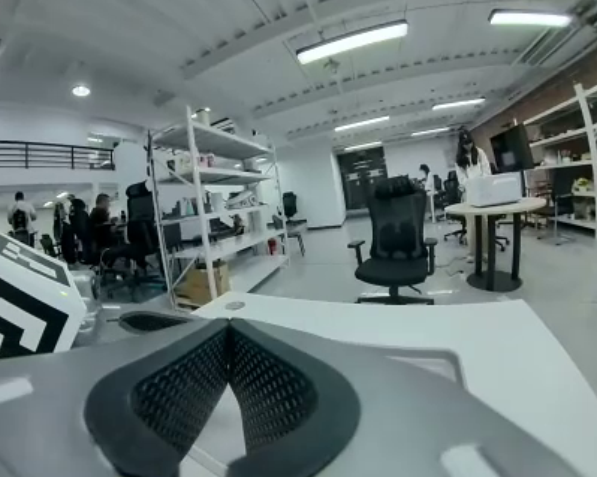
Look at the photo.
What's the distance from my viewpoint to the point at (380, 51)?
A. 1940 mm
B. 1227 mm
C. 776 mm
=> A
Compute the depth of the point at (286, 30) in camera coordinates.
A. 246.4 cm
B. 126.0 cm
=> B
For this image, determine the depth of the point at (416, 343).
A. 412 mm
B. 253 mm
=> B
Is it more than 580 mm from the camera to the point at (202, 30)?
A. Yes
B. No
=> A
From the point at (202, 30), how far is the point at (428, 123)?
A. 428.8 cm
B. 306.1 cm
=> A
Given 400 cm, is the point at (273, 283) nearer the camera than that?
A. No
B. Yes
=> B
